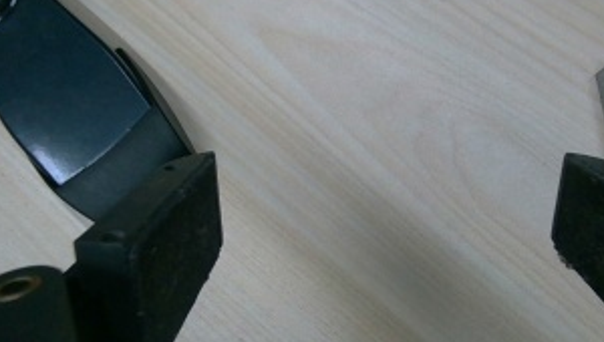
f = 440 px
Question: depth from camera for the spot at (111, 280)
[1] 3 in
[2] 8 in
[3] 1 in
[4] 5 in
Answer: 1

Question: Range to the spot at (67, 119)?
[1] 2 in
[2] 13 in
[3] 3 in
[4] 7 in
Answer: 4

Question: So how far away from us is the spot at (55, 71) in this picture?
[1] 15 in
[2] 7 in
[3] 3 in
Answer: 2

